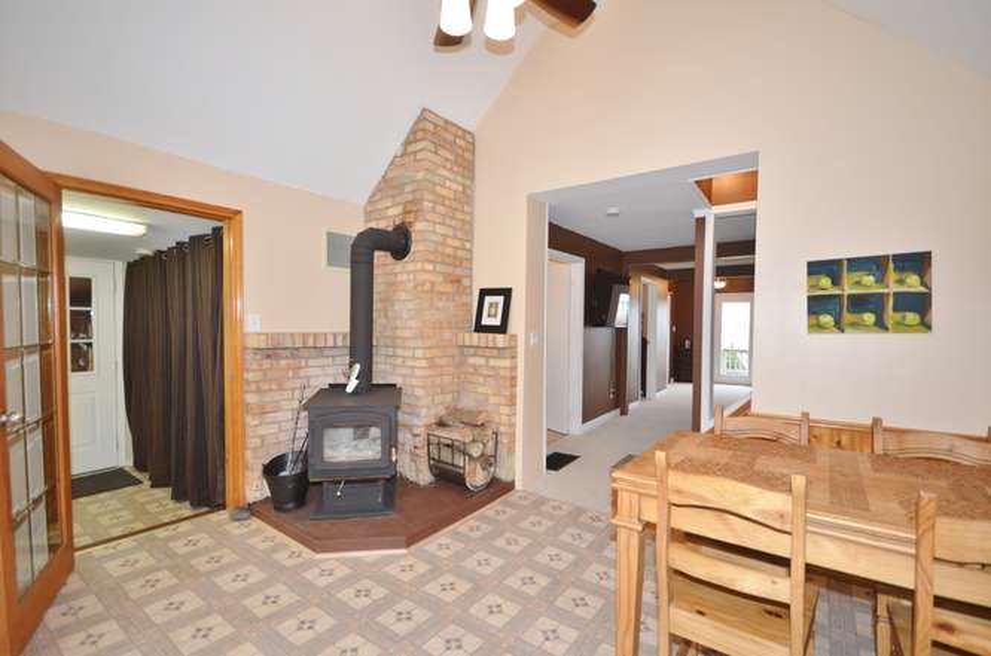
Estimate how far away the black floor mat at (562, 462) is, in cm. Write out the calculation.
Endpoints: (546, 457), (579, 457)
True size ≈ 32.7 cm
Size in the image = 579 - 546 = 33 px
Focal length ≈ 420 px
Depth = focal length * true size / size in the image = 420 * 32.7 / 33 = 416.2 cm
